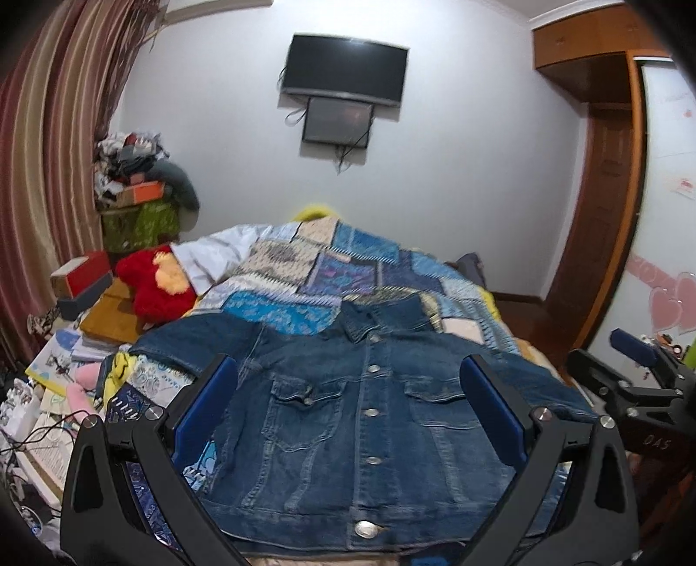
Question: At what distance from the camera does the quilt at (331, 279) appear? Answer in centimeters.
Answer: Roughly 80.7 centimeters

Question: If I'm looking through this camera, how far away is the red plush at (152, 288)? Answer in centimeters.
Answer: Roughly 53.0 centimeters

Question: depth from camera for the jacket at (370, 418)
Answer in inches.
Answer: Roughly 13.4 inches

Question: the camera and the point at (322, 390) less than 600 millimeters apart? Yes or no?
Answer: Yes

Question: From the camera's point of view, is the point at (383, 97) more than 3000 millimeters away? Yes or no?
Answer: No

